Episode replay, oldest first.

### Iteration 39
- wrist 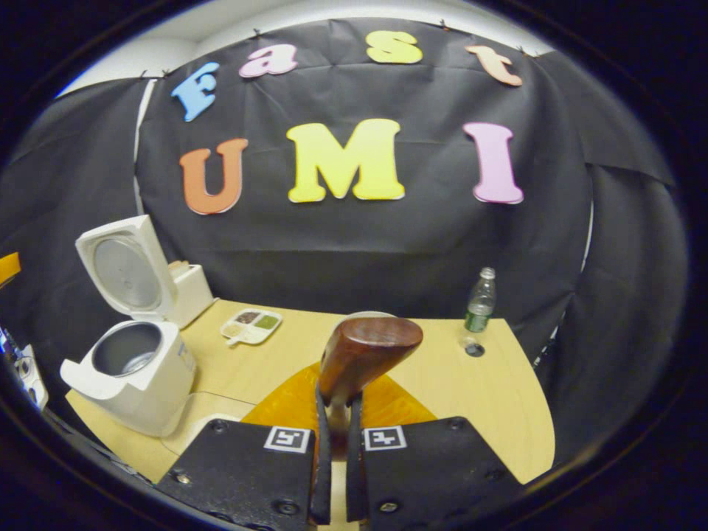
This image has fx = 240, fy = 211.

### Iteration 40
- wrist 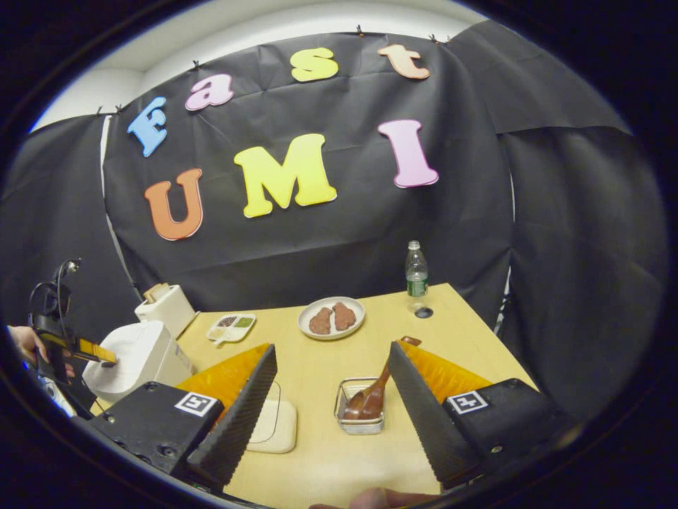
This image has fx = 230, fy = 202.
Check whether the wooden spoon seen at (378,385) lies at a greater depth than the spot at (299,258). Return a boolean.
false

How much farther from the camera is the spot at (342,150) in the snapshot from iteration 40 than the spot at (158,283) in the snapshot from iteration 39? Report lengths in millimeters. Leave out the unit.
411

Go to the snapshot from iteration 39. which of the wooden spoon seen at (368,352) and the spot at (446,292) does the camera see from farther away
spot at (446,292)

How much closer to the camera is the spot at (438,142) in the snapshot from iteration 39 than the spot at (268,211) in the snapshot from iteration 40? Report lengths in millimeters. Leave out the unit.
193

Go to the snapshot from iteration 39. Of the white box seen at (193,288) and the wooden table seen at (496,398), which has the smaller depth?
wooden table

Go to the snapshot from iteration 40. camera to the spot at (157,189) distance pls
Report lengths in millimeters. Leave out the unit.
718

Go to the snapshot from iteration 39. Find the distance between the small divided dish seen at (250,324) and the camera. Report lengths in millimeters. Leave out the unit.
624

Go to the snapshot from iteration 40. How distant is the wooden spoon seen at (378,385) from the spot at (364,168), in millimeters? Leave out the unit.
745

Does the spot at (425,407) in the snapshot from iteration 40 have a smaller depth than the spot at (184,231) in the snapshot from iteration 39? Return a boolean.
true

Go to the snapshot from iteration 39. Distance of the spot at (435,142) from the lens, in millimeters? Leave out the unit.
613

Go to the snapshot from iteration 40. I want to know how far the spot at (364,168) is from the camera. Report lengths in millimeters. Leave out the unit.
763

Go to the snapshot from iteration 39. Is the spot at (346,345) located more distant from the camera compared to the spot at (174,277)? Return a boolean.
false

